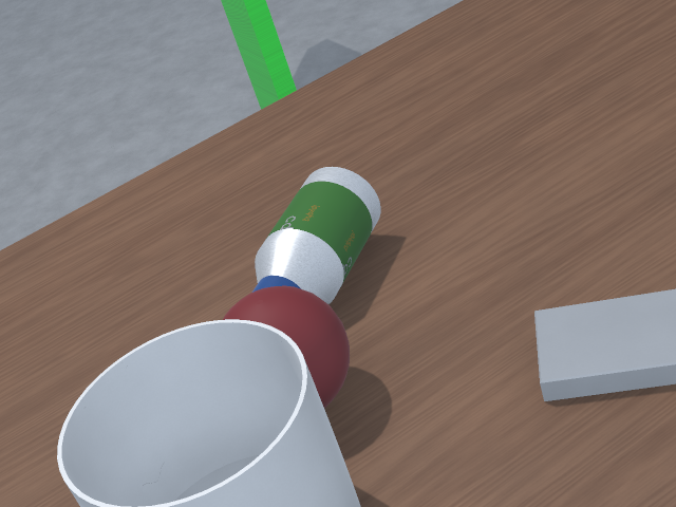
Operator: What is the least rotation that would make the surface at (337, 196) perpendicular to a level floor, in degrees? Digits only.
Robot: 56
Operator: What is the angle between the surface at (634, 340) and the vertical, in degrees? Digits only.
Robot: 90
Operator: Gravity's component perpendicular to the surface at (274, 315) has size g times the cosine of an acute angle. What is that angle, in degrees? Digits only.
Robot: 22
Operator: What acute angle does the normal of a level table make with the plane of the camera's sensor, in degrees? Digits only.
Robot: 33
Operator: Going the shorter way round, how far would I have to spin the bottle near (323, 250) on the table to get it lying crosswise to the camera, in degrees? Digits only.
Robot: 68
